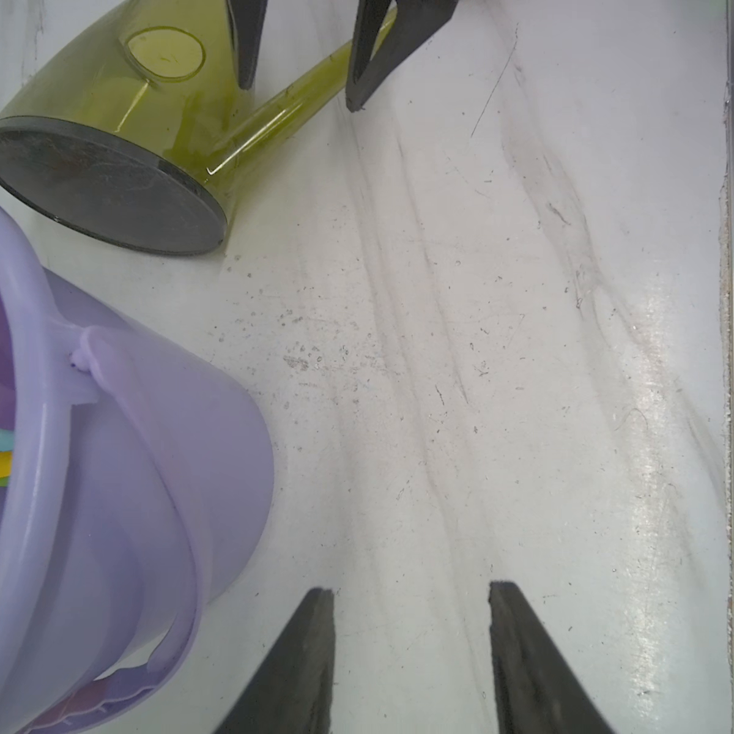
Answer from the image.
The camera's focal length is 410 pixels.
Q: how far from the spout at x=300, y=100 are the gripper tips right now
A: 27.1 centimetres
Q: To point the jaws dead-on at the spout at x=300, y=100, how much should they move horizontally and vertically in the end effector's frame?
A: 6.0 centimetres left / 11.2 centimetres up
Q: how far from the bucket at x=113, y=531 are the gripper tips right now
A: 9.6 centimetres
